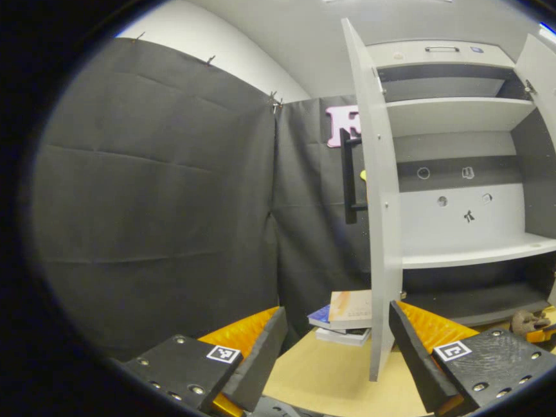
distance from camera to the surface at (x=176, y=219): 31.5 inches
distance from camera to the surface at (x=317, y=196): 42.9 inches
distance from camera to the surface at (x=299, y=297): 46.1 inches
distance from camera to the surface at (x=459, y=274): 18.2 inches
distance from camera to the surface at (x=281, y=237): 47.0 inches
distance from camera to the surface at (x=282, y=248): 47.1 inches
